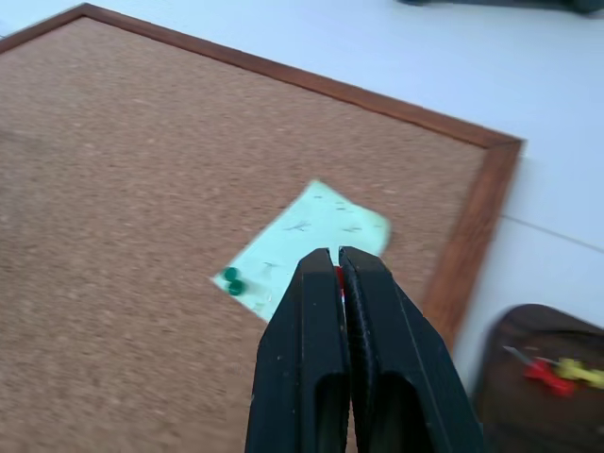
Q1. Give me the range from the camera to the green pushpin at (230, 276). Roughly is fine.
A1. 153 mm

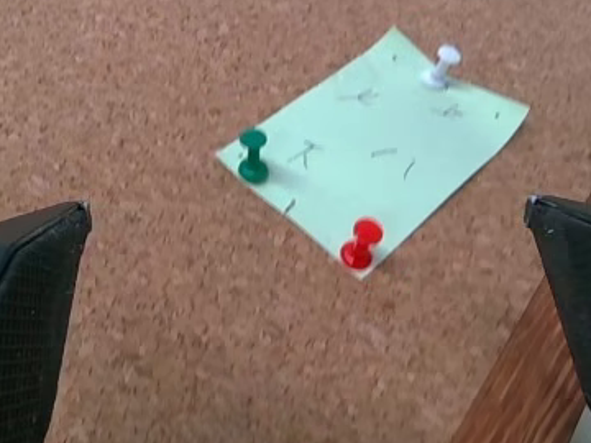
Q2. Give me the range from the camera to the white pin at (442, 66). Roughly is fine.
A2. 186 mm

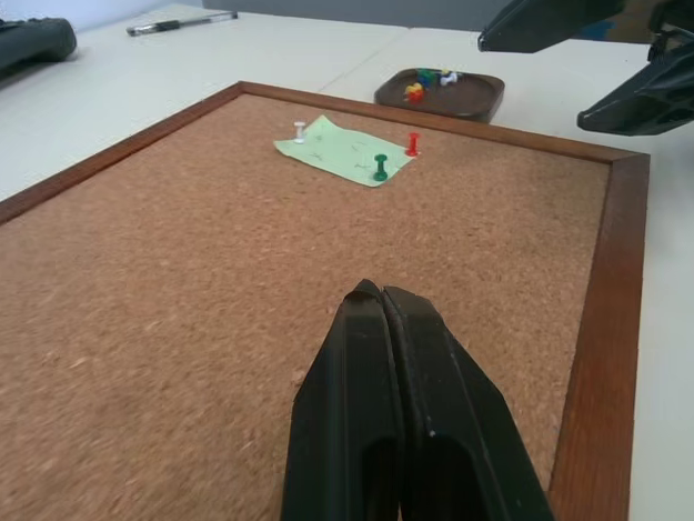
Q3. Give me the range from the camera to the small dark reddish-brown tray at (440, 93). Roughly is fine.
A3. 329 mm

